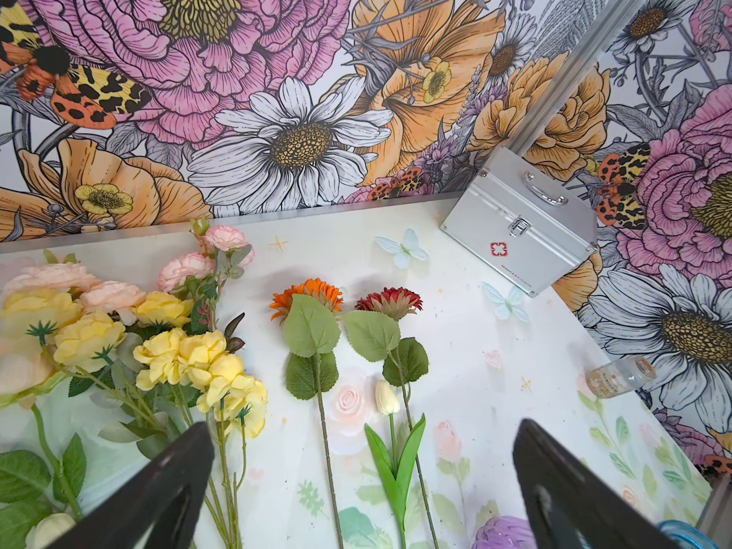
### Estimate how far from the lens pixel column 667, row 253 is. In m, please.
0.589 m

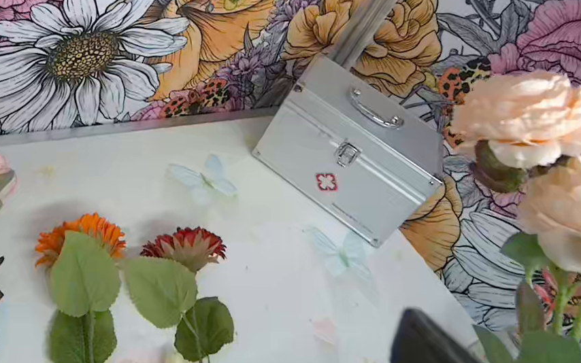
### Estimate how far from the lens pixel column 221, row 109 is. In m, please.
0.890 m

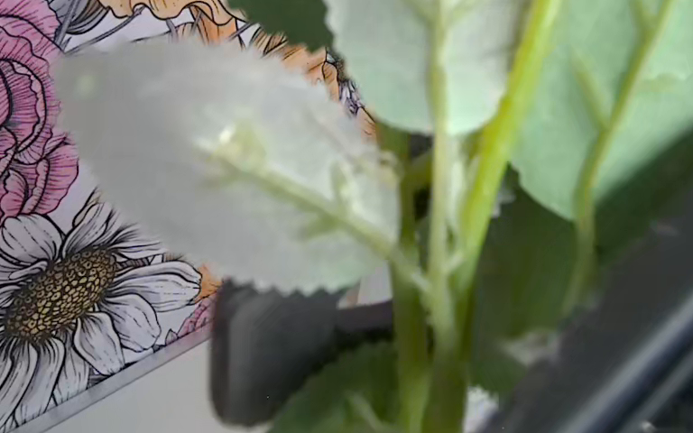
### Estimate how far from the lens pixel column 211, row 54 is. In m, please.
0.067 m

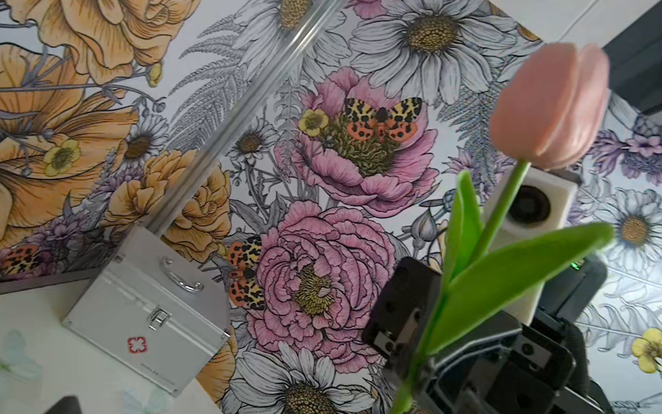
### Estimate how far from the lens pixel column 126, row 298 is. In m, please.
0.605 m

